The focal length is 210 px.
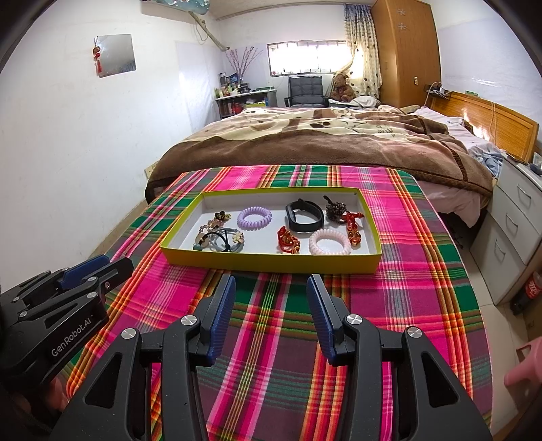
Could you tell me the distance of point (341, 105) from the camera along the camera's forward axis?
2.075 metres

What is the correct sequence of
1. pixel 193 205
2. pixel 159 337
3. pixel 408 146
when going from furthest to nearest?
pixel 408 146, pixel 193 205, pixel 159 337

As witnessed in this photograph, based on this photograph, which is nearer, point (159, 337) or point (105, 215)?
point (159, 337)

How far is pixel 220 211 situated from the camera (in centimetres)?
36.5

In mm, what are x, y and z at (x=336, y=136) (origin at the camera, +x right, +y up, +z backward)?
(310, 421, -861)

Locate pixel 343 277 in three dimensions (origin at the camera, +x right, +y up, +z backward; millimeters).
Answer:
(84, -57, -222)

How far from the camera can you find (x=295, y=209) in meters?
0.325

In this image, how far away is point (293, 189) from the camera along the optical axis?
337 mm

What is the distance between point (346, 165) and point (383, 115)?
2.714 ft

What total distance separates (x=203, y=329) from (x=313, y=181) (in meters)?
0.379

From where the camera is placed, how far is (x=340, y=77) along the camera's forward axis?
2.051 metres

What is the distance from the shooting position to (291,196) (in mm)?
340

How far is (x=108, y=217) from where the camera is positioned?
46.69 inches

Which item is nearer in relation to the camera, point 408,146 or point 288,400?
point 288,400

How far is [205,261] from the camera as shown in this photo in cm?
24.9

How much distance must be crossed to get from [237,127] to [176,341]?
113.9cm

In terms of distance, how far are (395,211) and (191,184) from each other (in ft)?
1.464
